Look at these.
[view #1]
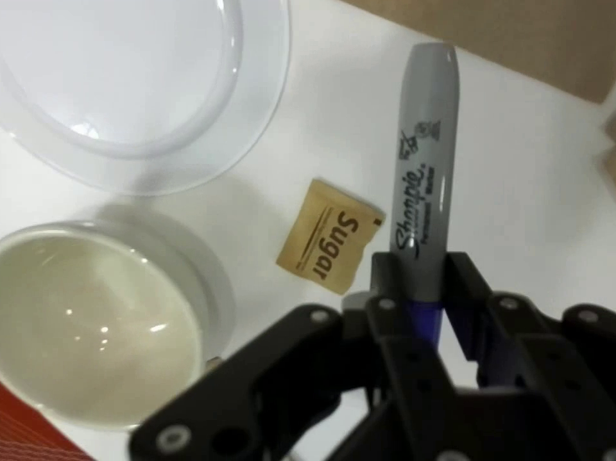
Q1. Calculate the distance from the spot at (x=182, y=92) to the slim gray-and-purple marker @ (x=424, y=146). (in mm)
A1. My estimate is 161 mm.

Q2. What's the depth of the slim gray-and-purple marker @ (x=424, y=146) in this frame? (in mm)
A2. The slim gray-and-purple marker @ (x=424, y=146) sits about 152 mm away.

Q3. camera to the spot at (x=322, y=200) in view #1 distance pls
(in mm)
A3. Depth: 275 mm.

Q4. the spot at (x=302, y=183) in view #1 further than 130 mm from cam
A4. Yes

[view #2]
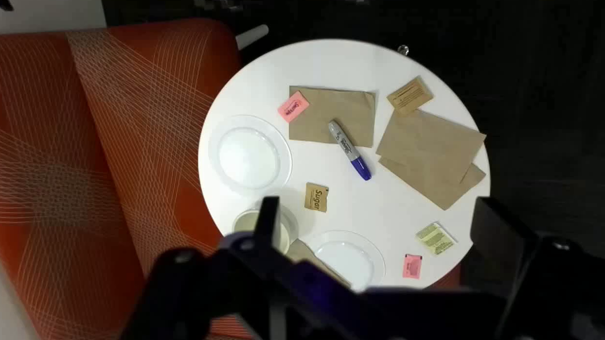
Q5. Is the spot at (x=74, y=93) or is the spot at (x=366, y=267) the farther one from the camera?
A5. The farther one is the spot at (x=74, y=93).

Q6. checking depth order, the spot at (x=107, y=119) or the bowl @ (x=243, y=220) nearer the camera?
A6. I'd say the bowl @ (x=243, y=220).

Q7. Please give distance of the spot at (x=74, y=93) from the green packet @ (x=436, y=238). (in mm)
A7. It's about 1090 mm.

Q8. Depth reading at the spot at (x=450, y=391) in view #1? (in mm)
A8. Roughly 86 mm from the viewpoint.

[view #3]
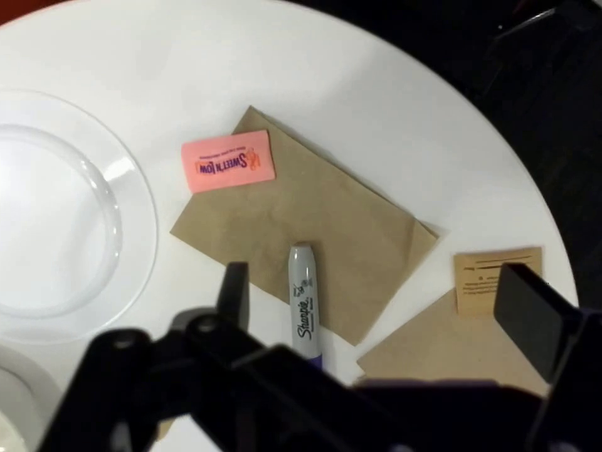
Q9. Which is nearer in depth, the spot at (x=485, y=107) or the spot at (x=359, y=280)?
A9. It's the spot at (x=359, y=280).

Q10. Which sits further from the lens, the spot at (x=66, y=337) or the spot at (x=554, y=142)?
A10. My answer is the spot at (x=554, y=142).

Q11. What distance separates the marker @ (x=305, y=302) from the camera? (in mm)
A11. That's 334 mm.

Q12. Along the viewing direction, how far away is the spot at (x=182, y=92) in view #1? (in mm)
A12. That's 262 mm.

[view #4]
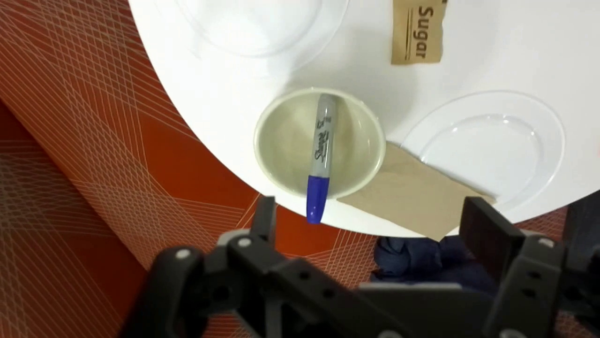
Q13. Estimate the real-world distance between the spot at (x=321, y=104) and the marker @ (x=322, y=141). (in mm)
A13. About 37 mm apart.

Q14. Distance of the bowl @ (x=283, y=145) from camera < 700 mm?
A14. Yes

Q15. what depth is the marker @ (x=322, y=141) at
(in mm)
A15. About 352 mm from the camera.

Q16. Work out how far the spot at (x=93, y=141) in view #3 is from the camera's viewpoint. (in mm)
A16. Somewhere near 312 mm.

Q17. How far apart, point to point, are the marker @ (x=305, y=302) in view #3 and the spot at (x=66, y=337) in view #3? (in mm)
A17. Somewhere around 186 mm.

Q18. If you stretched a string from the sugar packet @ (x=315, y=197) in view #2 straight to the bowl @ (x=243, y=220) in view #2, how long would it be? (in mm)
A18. Best guess: 173 mm.

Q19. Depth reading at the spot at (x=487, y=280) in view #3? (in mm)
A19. Estimated at 350 mm.

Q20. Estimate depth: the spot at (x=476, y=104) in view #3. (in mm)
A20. Approximately 1077 mm.

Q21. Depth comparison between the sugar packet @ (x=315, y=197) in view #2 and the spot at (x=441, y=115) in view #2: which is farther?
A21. The farther one is the sugar packet @ (x=315, y=197) in view #2.

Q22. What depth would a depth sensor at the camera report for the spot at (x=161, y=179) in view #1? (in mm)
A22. 284 mm.

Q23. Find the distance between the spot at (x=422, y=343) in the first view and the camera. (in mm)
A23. Its depth is about 100 mm.

